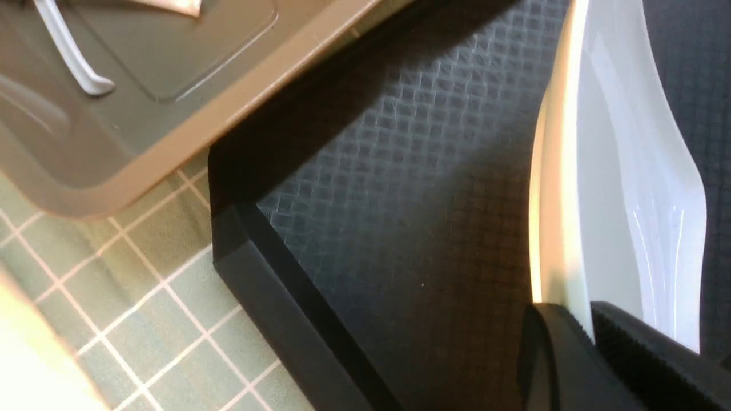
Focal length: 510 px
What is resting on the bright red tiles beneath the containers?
The tiles in view are green rather than red.
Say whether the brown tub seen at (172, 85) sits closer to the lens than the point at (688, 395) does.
no
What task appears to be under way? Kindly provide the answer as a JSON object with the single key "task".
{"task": "possibly moving items between the brownish tub and the black container, though no item is clearly being held"}
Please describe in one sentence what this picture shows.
A pale, flexible gripper finger with a dark mount extends over a black container with a textured floor, beside a brownish tub holding a white, slender object, all on a green tiled surface with pale lines.
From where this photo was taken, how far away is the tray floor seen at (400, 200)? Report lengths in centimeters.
32 centimetres
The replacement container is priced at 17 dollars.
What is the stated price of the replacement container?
17 dollars
